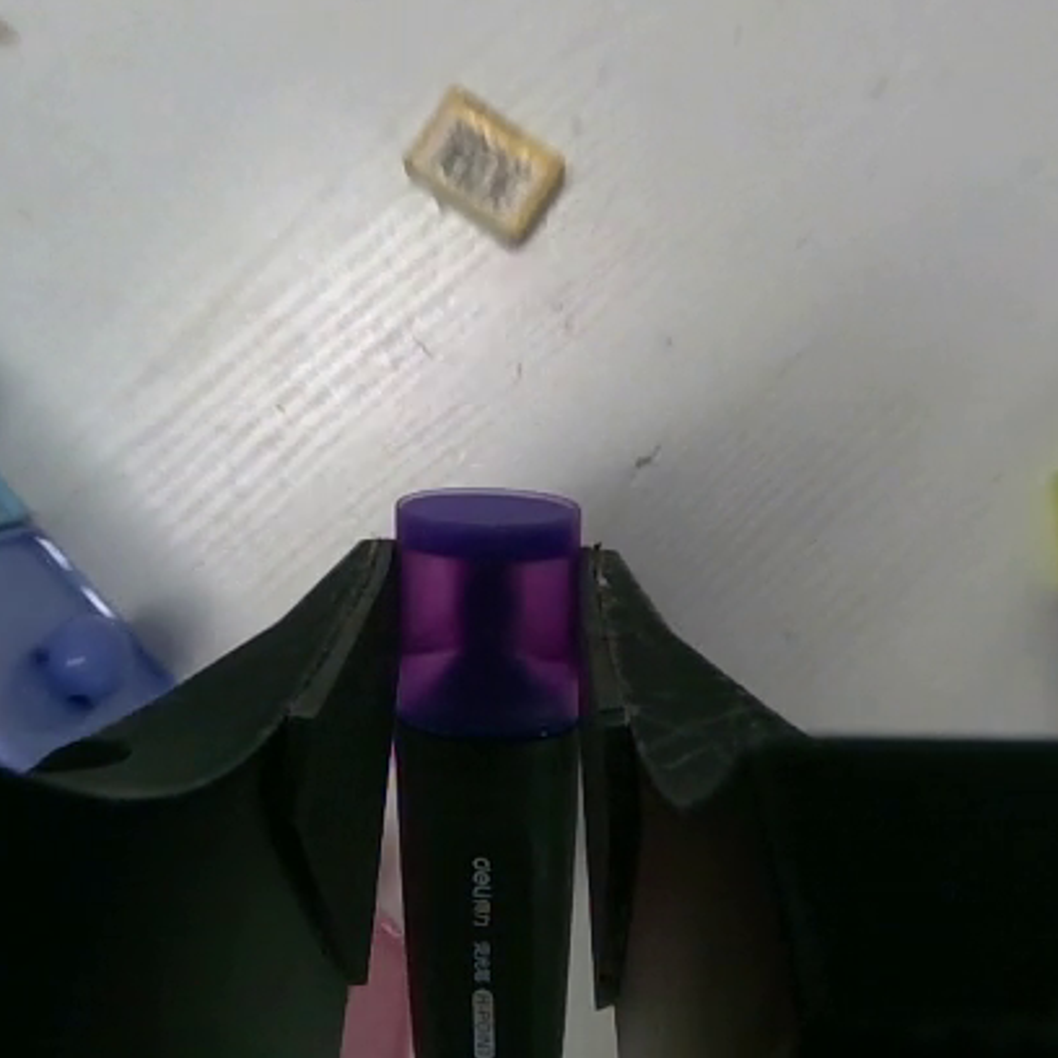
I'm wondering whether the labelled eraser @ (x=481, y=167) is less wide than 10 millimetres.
No
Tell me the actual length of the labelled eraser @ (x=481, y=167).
33 millimetres
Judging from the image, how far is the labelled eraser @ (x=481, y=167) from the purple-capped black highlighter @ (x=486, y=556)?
137 millimetres
